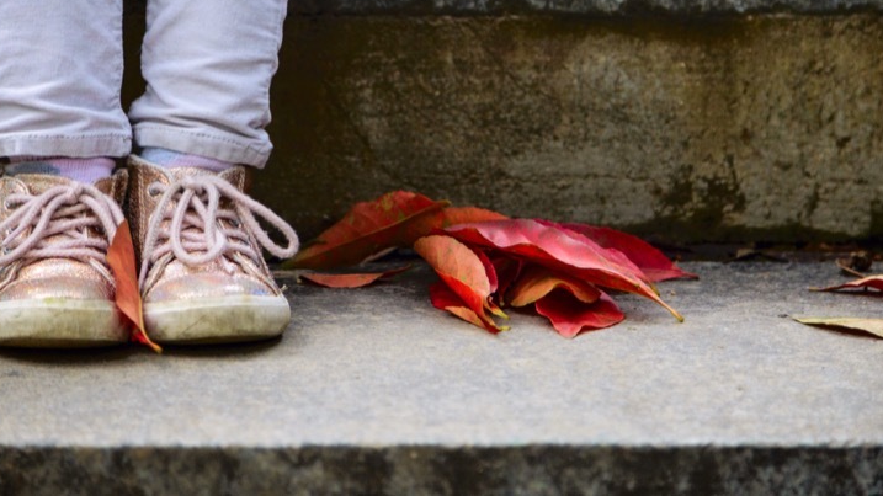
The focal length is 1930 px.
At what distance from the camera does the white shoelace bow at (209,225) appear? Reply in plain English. Roughly 34.8in.
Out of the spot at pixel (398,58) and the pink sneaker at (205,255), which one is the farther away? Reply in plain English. Farther: the spot at pixel (398,58)
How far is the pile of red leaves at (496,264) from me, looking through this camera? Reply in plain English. Roughly 37.2in.
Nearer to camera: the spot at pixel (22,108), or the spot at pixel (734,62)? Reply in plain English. It looks like the spot at pixel (22,108) is nearer.
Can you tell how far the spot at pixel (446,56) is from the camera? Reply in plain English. 40.8in from the camera.
